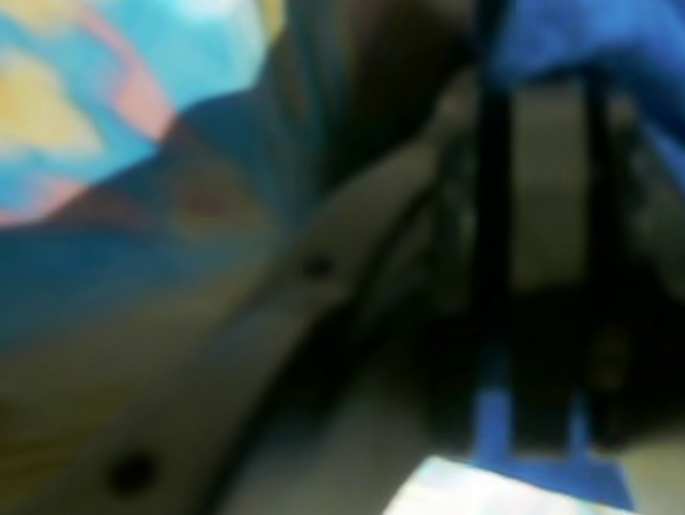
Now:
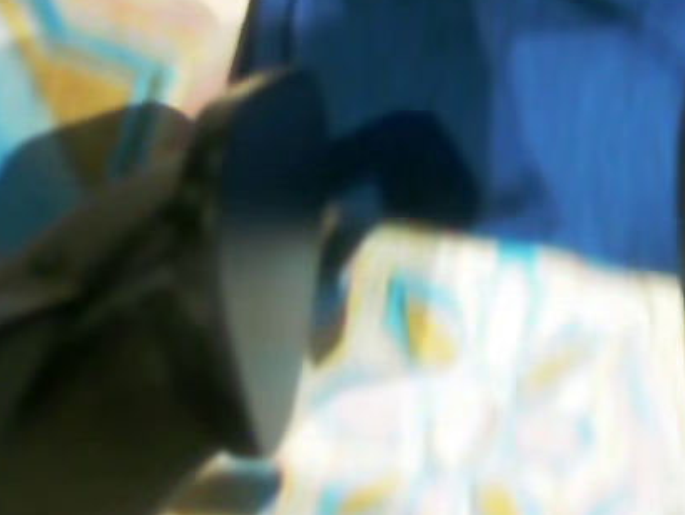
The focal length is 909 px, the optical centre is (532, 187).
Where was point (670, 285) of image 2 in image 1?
out of view
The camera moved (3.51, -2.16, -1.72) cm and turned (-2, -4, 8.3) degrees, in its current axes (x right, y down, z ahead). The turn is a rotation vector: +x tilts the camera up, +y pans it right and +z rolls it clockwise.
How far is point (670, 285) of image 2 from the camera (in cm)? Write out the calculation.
In image 1: out of view, so can't triangulate
Depth by eye ≈ 20.5 cm
